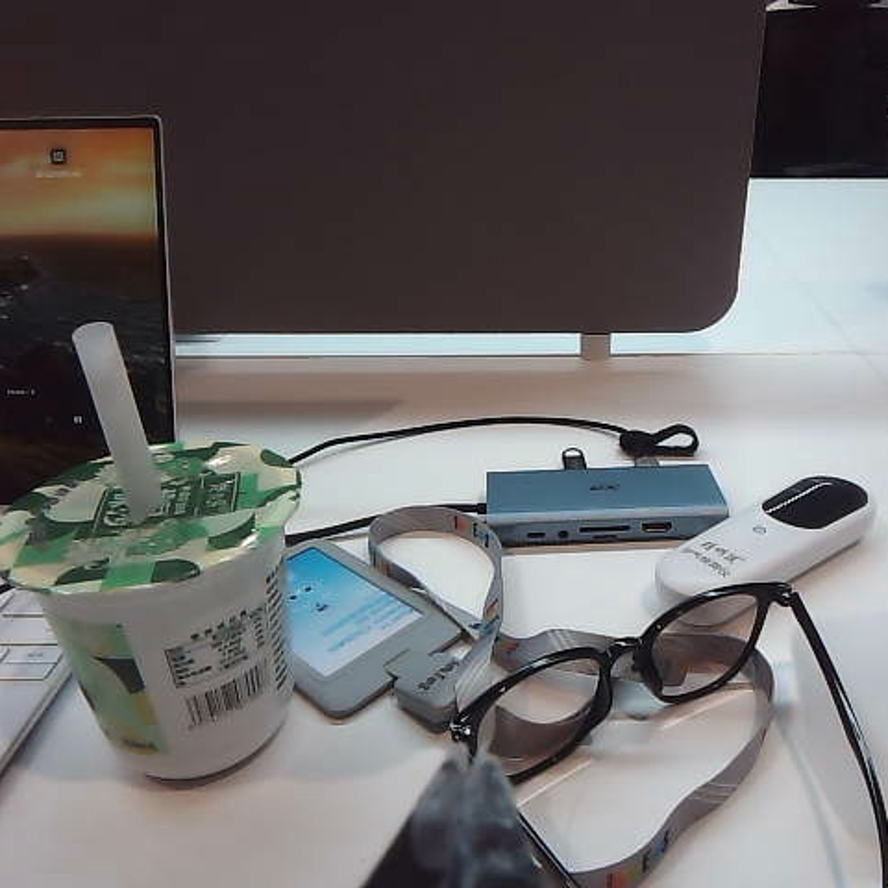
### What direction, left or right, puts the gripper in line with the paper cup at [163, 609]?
Left, as far as I can tell.

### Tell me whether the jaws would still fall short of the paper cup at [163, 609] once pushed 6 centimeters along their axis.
yes

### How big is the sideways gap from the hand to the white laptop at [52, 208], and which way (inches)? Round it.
10 inches left, approximately.

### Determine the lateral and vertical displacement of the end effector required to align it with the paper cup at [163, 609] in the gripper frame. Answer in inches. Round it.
It's 4 inches left and 3 inches down.

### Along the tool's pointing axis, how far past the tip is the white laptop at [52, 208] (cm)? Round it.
I'd say 35 centimeters.

